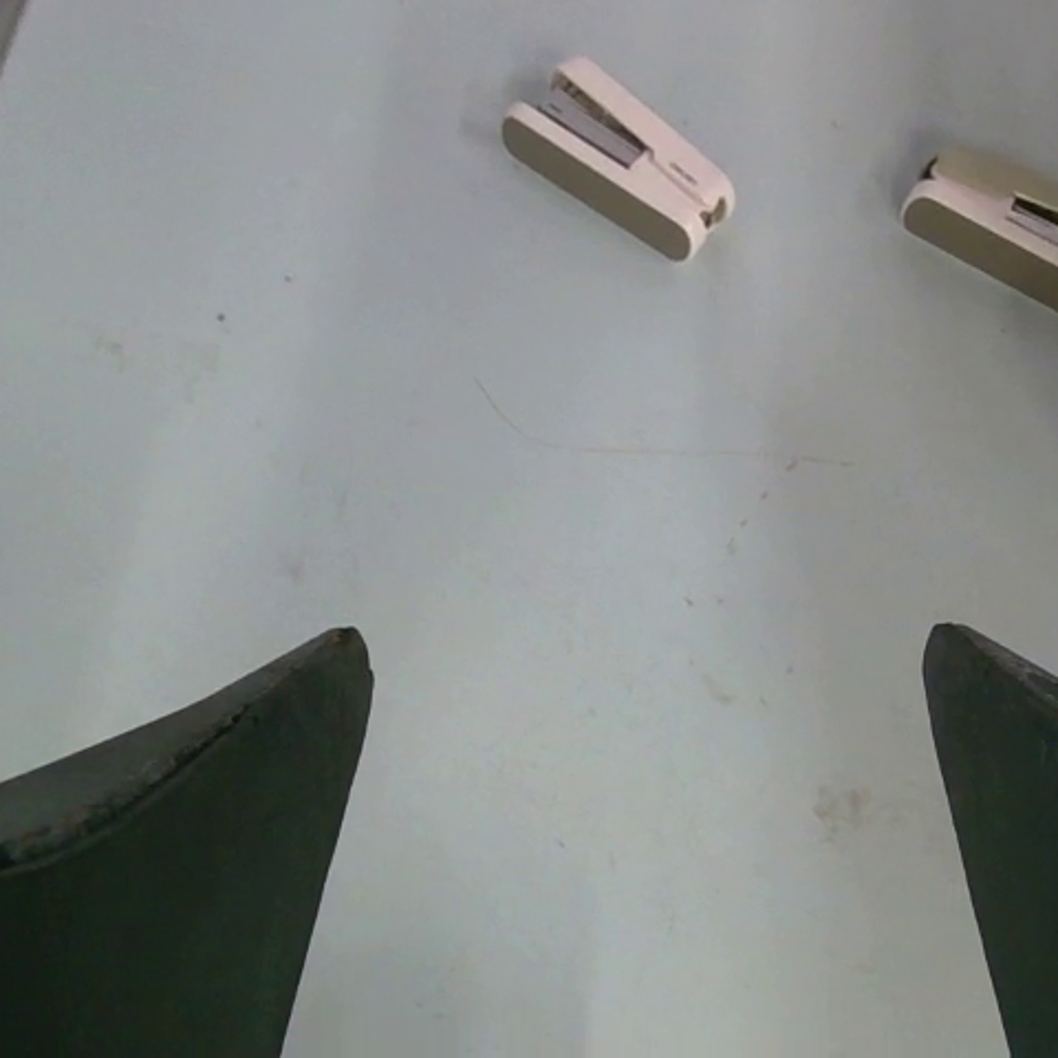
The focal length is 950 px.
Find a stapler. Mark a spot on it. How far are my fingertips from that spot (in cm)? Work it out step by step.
Where the fingertips would meet: at (645, 644), depth ≈ 14.9 cm
Stapler: at (587, 137), depth ≈ 41.6 cm
Ahead = object depth - fingertip depth = 41.6 - 14.9 = 26.7 cm
Right of the fingertips ≈ -3.0 cm
Down from the fingertips ≈ -19.1 cm
Total distance = √(ahead² + right² + down²) = √(26.7² + (-3.0)² + (-19.1)²) = 33.0 cm
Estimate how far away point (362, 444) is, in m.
0.39
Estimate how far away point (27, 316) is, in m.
0.39
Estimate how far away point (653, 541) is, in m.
0.39
